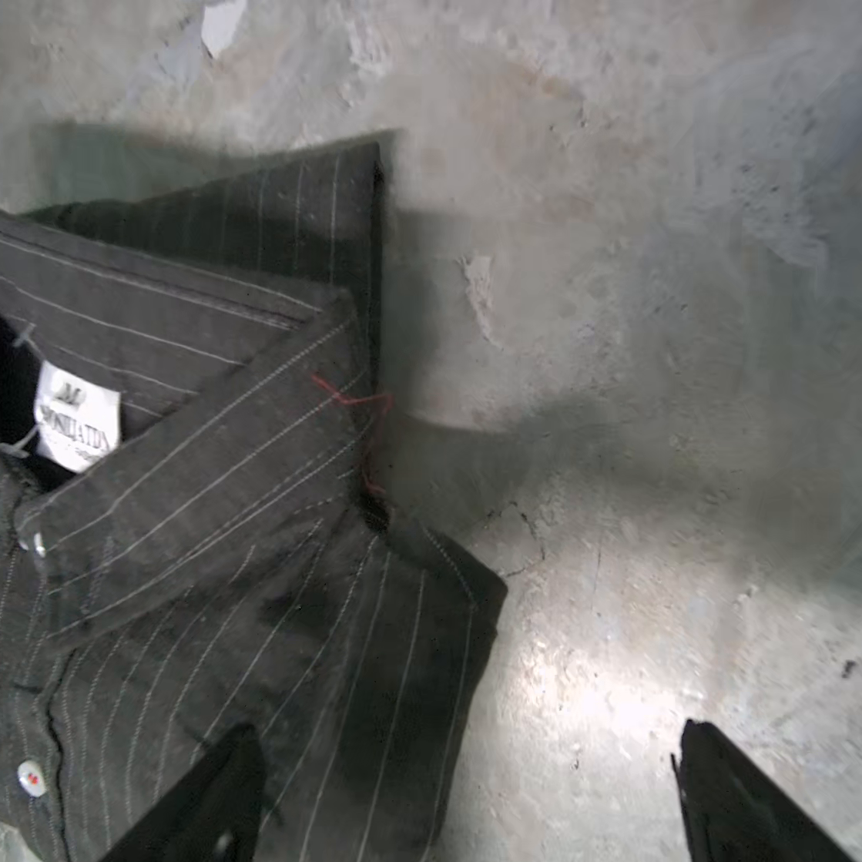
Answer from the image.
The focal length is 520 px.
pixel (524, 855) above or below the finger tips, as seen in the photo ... below
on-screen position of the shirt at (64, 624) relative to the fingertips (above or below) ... above
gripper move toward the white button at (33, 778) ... 135 millimeters to the left / 72 millimeters down / 43 millimeters forward
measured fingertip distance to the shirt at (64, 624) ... 122 millimeters
